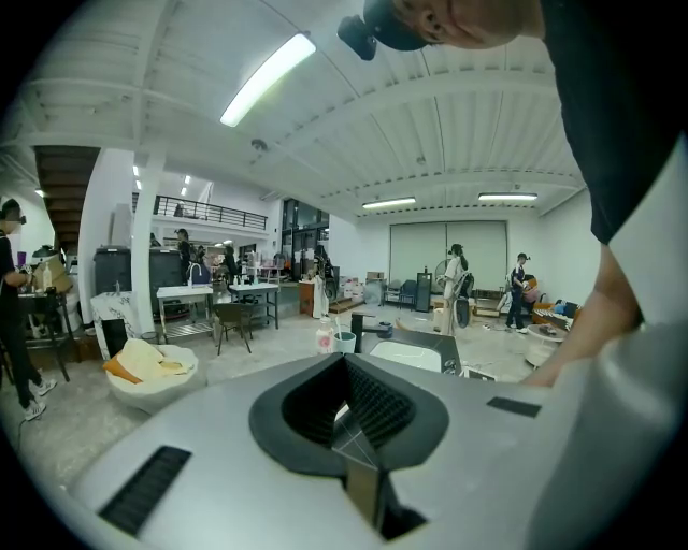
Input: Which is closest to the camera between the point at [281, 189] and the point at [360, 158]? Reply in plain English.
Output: The point at [360, 158], by the look of it.
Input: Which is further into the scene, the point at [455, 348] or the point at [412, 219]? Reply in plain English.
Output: The point at [412, 219] is the farther one.
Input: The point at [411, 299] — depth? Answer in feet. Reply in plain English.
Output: Approximately 14.6ft.
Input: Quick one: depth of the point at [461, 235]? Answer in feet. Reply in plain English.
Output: 12.8ft from the camera.
